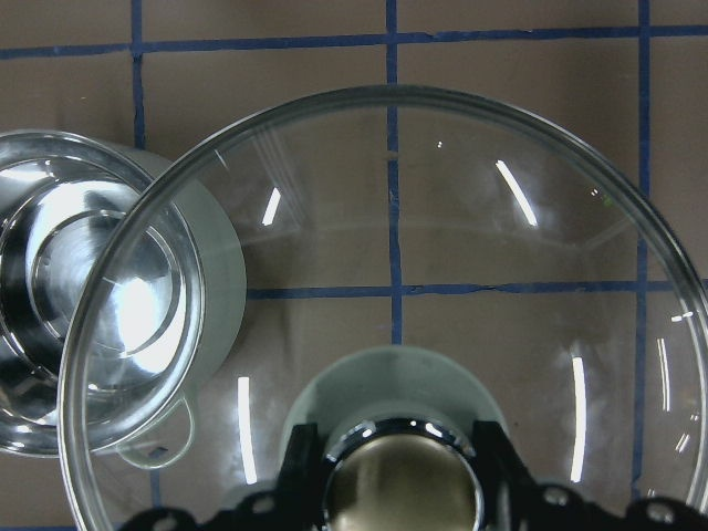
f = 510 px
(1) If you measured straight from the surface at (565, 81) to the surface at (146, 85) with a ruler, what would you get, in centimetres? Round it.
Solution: ~39 centimetres
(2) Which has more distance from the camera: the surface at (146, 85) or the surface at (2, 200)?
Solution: The surface at (146, 85)
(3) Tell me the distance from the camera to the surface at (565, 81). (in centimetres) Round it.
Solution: ~48 centimetres
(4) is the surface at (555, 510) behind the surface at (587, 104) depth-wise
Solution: No
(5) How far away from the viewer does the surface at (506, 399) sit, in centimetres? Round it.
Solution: ~49 centimetres
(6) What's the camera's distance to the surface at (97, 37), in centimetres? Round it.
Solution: ~48 centimetres
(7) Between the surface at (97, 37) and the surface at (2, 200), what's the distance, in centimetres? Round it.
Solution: ~18 centimetres
